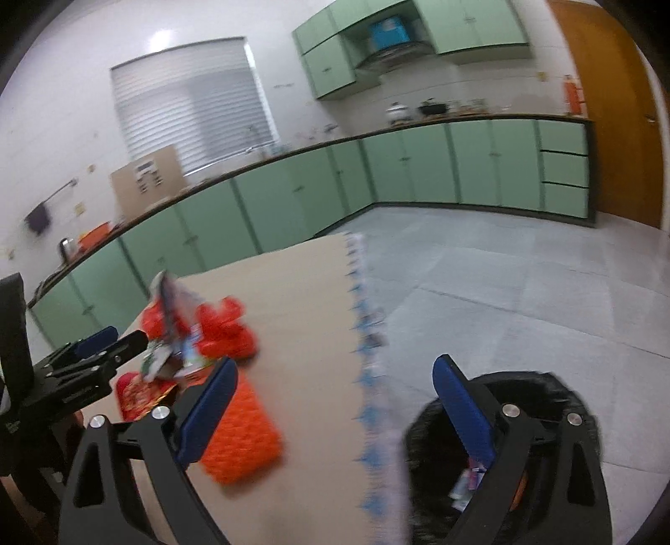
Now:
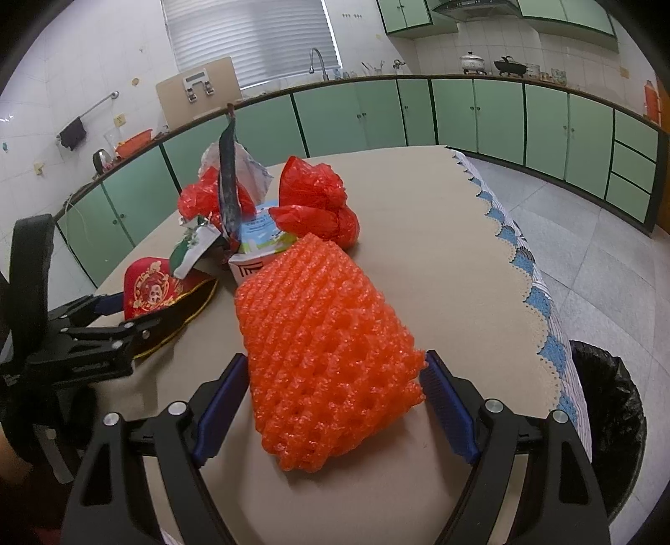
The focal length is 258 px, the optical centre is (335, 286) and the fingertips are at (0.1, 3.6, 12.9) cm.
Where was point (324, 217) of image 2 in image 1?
[226, 344]
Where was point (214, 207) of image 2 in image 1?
[164, 331]
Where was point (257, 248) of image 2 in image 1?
[194, 362]
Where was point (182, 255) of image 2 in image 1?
[148, 367]
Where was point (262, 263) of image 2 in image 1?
[196, 378]
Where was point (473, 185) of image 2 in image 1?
[349, 280]
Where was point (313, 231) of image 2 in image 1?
[220, 355]
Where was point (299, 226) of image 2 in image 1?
[212, 353]
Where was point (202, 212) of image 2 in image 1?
[157, 335]
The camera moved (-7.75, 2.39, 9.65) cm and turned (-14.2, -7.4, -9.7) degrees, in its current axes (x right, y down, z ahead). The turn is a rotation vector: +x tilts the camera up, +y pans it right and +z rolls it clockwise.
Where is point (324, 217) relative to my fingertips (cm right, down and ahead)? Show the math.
Match in image 1: (226, 344)
Lens distortion: too large to triangulate
Depth ~ 16.3 cm
Right of the camera = (x - centre x) * depth / focal length = (324 - 335) * 16.3 / 258 = -0.7 cm
Down from the camera = (y - centre y) * depth / focal length = (217 - 286) * 16.3 / 258 = -4.4 cm
Offset = (right, down, depth) - fingertips = (-0.7, -4.4, 16.3) - (0.1, 3.6, 12.9) = (-0.8, -8.0, 3.4) cm
Between the fingers? no
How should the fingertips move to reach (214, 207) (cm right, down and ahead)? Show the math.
Match in image 1: (164, 331)
Lens distortion: too large to triangulate
Depth ~ 22.2 cm
Right of the camera ~ -11.7 cm
Down from the camera ~ -7.6 cm
Offset = (right, down, depth) - fingertips = (-11.7, -7.6, 22.2) - (0.1, 3.6, 12.9) = (-11.8, -11.2, 9.3) cm
Between the fingers? no
